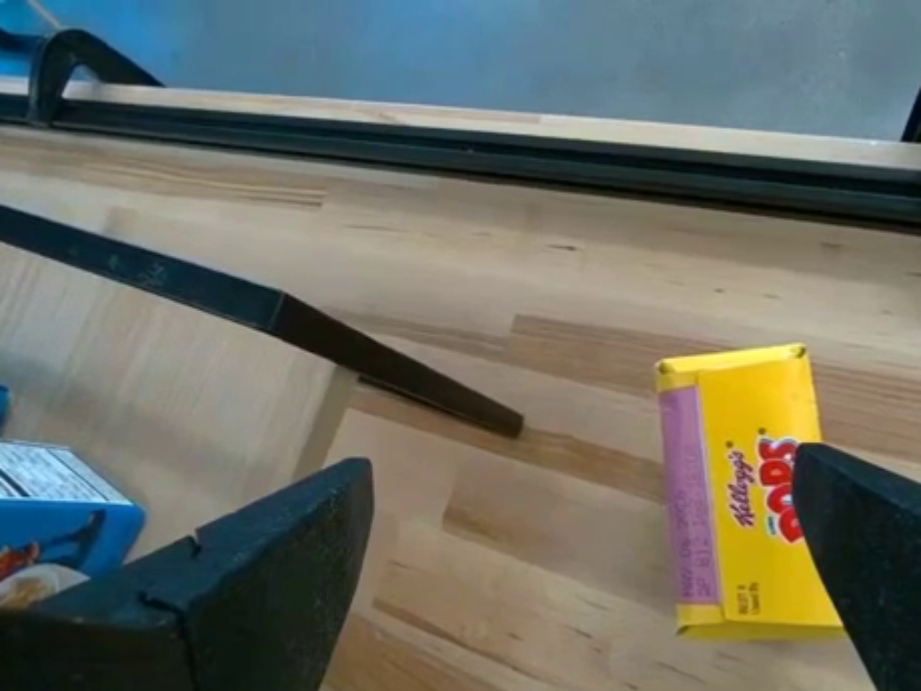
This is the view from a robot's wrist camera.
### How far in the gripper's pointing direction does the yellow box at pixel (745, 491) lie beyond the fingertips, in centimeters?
It's 4.5 cm.

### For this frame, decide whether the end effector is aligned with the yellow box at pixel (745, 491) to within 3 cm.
No

